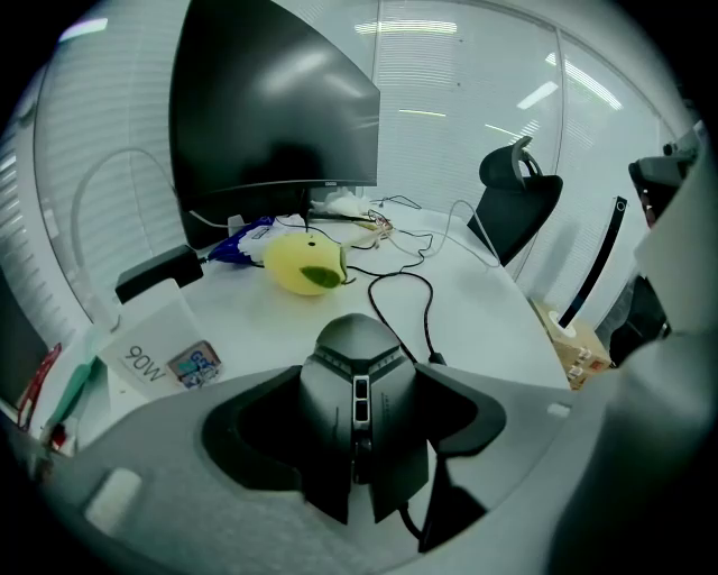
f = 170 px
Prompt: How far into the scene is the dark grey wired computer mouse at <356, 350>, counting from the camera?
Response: 10.2 centimeters, roughly.

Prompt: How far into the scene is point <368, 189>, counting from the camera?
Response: 103.3 centimeters, roughly.

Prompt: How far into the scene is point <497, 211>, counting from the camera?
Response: 45.3 centimeters, roughly.

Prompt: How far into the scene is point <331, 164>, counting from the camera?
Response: 34.3 centimeters, roughly.

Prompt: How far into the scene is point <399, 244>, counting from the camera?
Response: 36.8 centimeters, roughly.

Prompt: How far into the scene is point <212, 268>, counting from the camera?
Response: 21.5 centimeters, roughly.

